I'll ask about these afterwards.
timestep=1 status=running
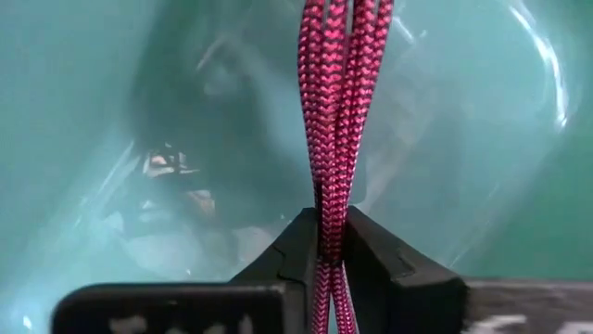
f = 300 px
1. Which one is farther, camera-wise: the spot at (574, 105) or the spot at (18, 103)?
Between the spot at (574, 105) and the spot at (18, 103), the greater distance from the camera belongs to the spot at (574, 105).
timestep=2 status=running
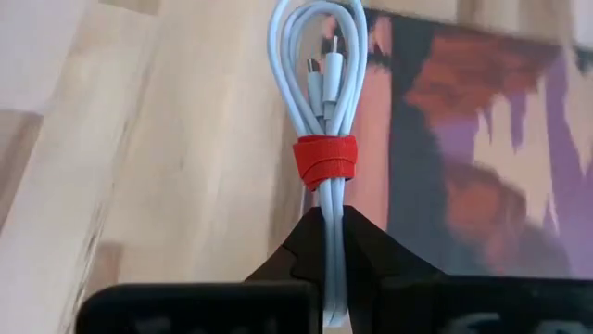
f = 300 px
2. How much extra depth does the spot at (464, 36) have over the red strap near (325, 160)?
The distance from the camera to the spot at (464, 36) minus the distance to the red strap near (325, 160) comes out to 87 mm.
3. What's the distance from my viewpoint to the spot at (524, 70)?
The z-distance from the camera to the spot at (524, 70) is 184 mm.
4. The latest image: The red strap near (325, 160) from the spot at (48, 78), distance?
Taking depth into account, the red strap near (325, 160) and the spot at (48, 78) are 157 mm apart.
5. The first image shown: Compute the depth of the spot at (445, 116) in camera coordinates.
The z-distance from the camera to the spot at (445, 116) is 126 mm.
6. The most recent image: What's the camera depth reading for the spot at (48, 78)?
The range from the camera to the spot at (48, 78) is 154 mm.
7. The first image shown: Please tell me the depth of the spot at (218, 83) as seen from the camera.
The camera sees the spot at (218, 83) at a depth of 107 mm.
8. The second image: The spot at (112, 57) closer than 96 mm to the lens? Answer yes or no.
No
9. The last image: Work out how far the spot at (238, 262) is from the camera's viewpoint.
Seen from the camera, the spot at (238, 262) lies at a depth of 145 mm.
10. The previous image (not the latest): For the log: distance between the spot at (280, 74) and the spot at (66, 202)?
As the crow flies, the spot at (280, 74) to the spot at (66, 202) is 89 mm.
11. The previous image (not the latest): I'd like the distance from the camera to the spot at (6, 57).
Seen from the camera, the spot at (6, 57) lies at a depth of 94 mm.
